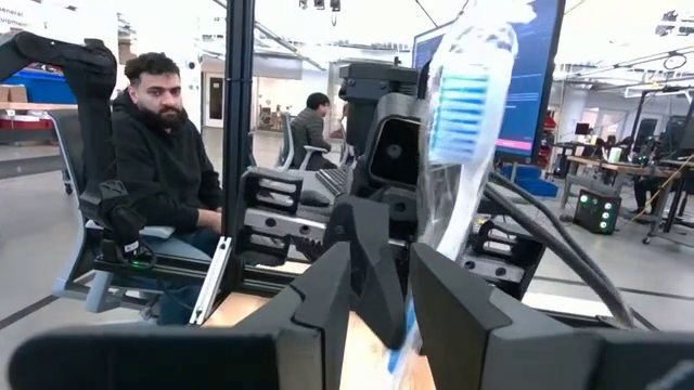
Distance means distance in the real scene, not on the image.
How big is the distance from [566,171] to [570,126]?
69.5cm

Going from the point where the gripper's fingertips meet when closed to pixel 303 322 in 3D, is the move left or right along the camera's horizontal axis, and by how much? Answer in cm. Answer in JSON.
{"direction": "left", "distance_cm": 1.8}

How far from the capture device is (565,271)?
3139mm

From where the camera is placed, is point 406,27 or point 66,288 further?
point 406,27

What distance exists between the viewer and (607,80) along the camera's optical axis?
461.6cm

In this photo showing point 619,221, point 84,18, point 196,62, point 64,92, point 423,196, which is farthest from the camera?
point 619,221

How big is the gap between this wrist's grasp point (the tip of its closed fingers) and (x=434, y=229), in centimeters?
2.2

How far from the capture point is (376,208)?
189 mm

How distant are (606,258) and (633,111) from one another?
2.385 m

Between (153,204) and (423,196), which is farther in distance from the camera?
(153,204)

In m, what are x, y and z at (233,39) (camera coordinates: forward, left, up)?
(0.549, 0.178, 0.247)

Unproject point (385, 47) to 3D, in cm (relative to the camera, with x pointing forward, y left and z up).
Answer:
(460.0, -50.9, 196.1)

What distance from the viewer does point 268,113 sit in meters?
4.886

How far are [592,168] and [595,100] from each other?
0.928m

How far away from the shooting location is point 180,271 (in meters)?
0.665

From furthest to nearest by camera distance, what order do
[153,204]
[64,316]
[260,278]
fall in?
[64,316] > [153,204] > [260,278]

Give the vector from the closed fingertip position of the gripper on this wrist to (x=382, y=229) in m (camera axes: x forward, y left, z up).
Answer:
(0.073, -0.008, 0.001)

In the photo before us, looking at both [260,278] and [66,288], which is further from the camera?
[66,288]

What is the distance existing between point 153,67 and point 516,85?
3.653 feet

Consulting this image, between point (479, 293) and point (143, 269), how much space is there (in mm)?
734

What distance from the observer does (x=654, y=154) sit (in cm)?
411.7

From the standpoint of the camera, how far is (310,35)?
4656mm

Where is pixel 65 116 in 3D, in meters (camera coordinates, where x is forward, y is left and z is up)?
(1.191, 0.965, 0.273)

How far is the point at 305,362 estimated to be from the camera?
0.157 ft

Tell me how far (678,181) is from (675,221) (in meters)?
0.569

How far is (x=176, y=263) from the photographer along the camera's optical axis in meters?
0.688

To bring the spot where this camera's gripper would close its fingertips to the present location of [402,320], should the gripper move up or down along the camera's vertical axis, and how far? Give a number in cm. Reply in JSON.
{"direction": "down", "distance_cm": 3.1}
